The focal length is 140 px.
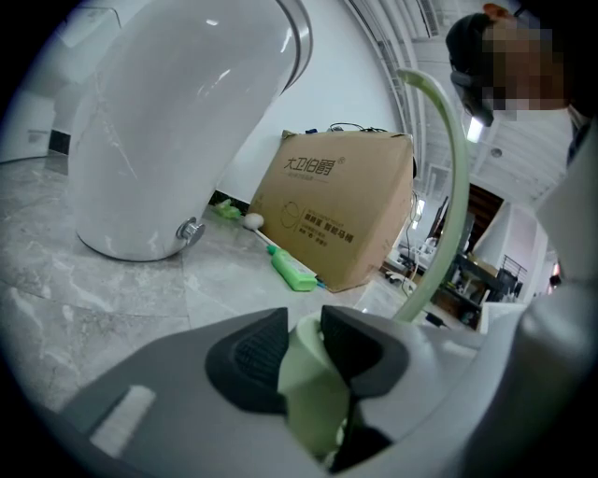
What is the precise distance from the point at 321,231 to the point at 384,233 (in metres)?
0.246

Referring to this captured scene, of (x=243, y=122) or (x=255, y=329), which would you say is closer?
(x=255, y=329)

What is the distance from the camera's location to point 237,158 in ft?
2.545

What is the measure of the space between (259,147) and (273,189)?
0.331 m

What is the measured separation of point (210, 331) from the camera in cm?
5.4

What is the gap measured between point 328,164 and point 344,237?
13.40 inches

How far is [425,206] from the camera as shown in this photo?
11.248ft

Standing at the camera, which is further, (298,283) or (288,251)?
(288,251)

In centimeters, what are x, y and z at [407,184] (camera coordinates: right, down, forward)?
(42.7, -21.5, 47.5)

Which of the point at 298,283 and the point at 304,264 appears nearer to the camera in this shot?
the point at 298,283

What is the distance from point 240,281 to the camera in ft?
0.915

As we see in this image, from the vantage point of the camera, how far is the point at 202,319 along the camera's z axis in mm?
149

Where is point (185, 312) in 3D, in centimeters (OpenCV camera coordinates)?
(-15.7, 10.1, 14.2)

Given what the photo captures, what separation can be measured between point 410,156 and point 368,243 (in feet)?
1.234

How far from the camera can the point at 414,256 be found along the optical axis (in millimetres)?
1682

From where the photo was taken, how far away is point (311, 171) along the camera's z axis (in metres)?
0.633

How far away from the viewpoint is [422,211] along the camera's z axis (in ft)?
11.321

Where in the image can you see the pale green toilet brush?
[317, 397]
